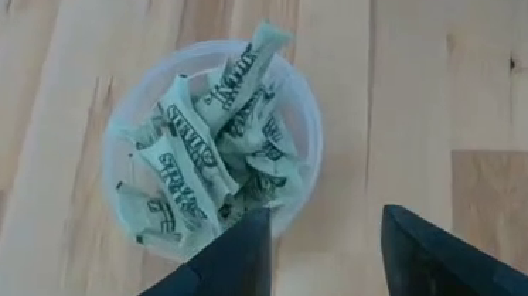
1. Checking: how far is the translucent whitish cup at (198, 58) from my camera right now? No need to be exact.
9 inches, roughly.
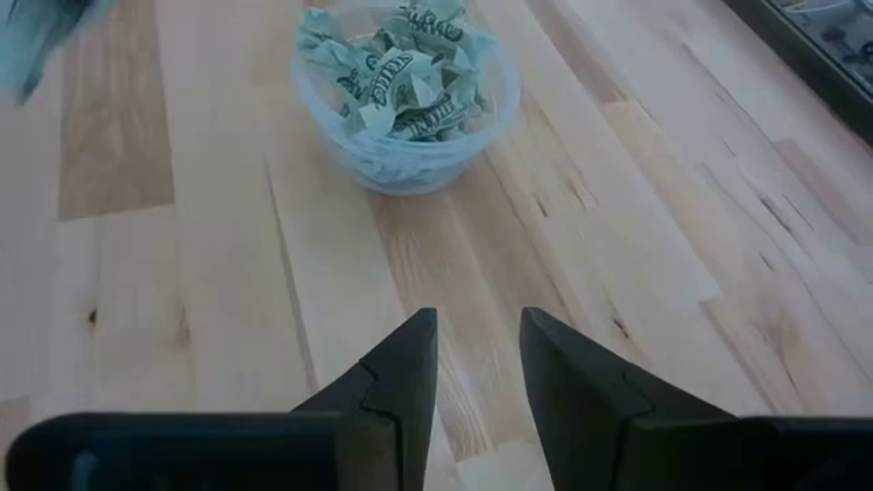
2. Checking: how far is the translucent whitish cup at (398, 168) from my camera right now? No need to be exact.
8 inches, roughly.
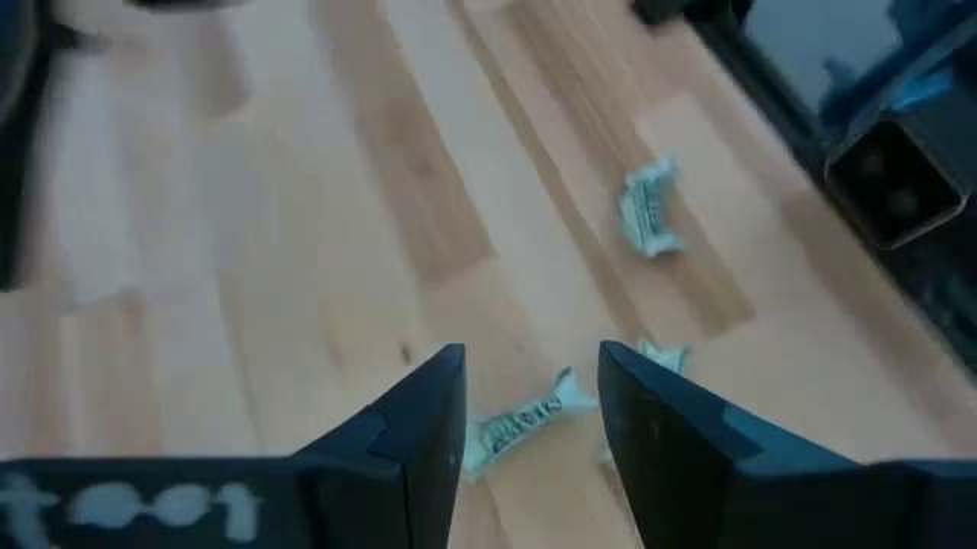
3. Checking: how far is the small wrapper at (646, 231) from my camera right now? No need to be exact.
8 inches, roughly.
